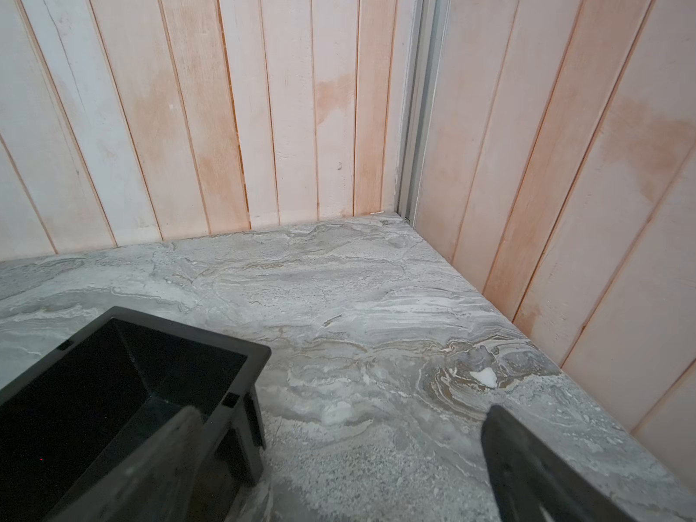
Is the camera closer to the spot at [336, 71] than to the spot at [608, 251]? No.
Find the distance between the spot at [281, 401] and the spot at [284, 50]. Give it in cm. 40.0cm.
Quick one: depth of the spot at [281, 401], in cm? 23.9cm.
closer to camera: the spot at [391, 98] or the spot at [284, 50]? The spot at [284, 50].
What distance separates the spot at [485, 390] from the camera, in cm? 25.0cm.
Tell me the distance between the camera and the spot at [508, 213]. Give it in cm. 34.6cm.
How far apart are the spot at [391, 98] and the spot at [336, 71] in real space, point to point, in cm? 9.1cm.
